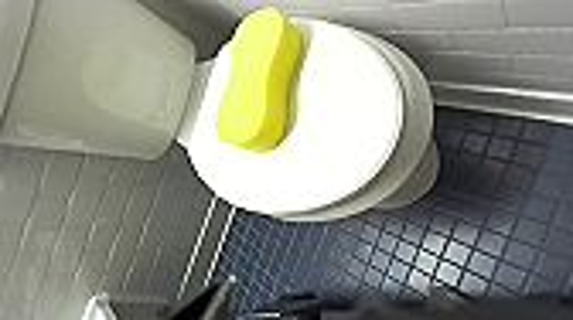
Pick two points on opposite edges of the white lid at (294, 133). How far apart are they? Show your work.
True size ≈ 32.7 cm
Edges: (268, 212), (331, 25)
Apparent size = √((331 - 268)² + (212 - 25)²) = 197 px
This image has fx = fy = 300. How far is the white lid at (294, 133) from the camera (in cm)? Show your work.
Distance = focal length · true size / apparent size = 300 · 32.7 / 197 = 49.8 cm
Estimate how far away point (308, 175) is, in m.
0.461
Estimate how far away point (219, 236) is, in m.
1.208
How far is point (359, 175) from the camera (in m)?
0.406
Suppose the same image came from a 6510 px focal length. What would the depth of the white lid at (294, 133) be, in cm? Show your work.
Distance = focal length · true size / apparent size = 6510 · 32.7 / 197 = 1080.6 cm
